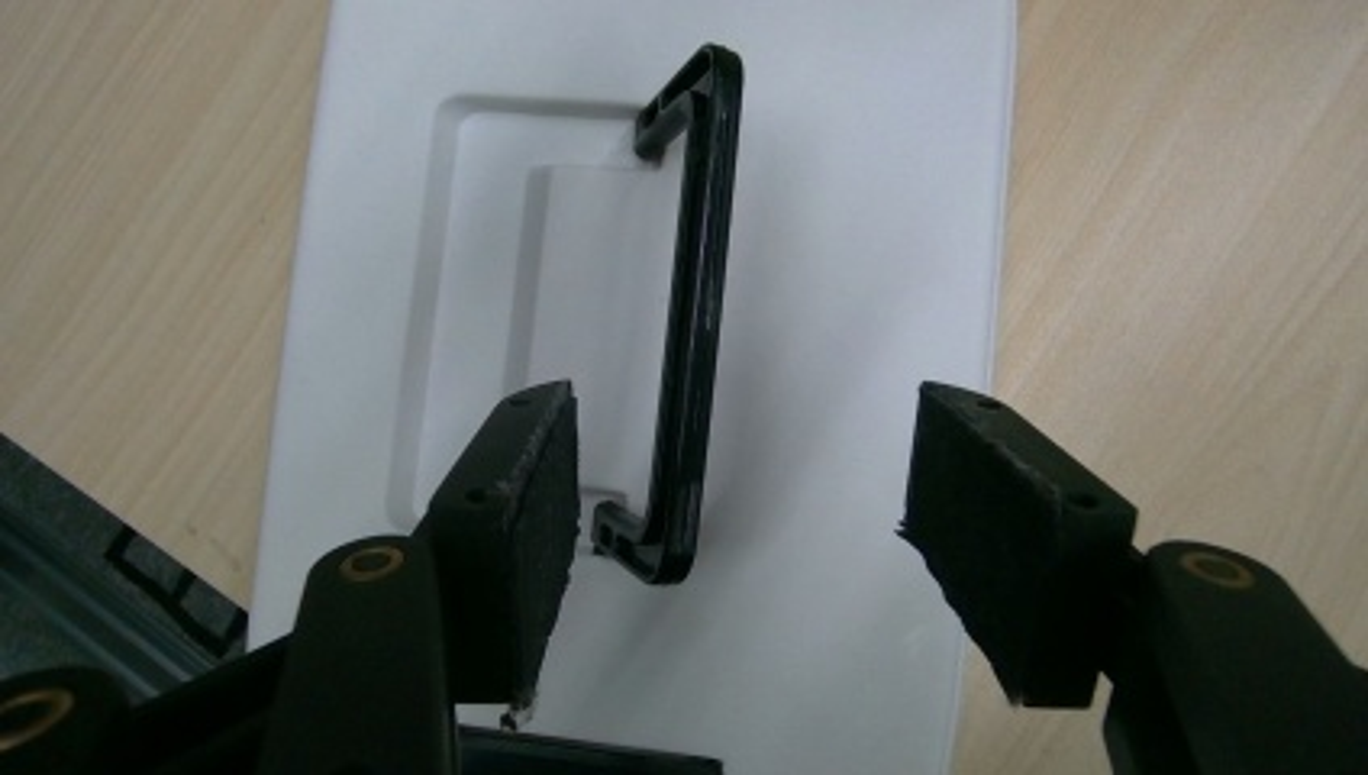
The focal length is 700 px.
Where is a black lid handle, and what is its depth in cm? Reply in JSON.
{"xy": [695, 305], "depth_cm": 12.9}
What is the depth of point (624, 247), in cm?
17.5
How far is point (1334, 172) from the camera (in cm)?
18.8
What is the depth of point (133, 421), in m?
0.205
